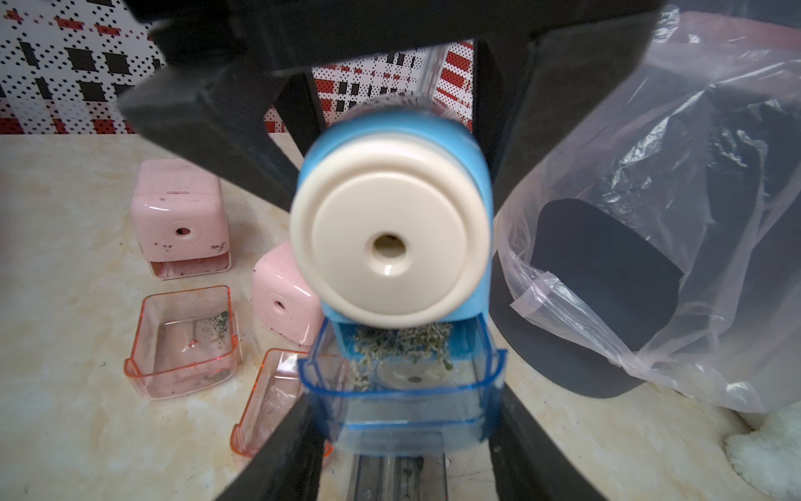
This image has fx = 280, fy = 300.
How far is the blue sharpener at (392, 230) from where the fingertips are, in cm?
6.3cm from the fingertips.
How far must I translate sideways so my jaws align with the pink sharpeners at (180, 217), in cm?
I'd say 16.1cm to the left.
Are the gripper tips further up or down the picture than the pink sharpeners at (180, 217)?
The gripper tips are further down in the picture.
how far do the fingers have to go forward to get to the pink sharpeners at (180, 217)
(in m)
It's 0.124m.
